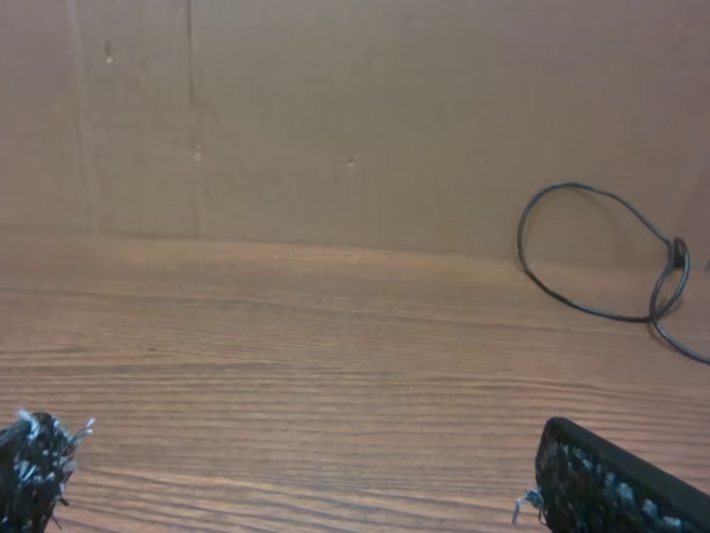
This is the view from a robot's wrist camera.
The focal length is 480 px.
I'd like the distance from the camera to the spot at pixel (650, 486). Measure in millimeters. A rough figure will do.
around 72mm

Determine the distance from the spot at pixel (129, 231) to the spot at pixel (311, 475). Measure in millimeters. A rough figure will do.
around 459mm

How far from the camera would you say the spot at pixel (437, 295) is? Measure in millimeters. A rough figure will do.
around 537mm

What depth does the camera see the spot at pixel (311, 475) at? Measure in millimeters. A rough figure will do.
around 306mm

